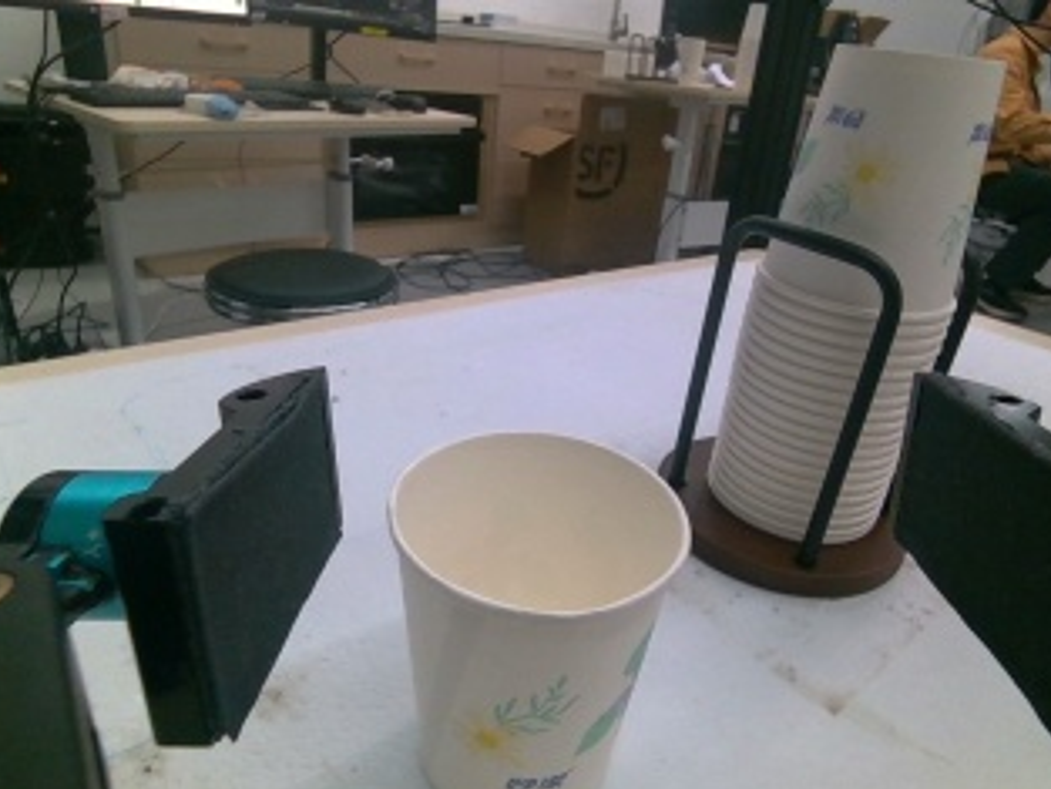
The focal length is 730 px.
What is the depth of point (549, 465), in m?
0.194
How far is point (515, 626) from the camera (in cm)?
14.4
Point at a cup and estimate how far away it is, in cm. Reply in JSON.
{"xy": [538, 522], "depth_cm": 19.8}
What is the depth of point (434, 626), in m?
0.155
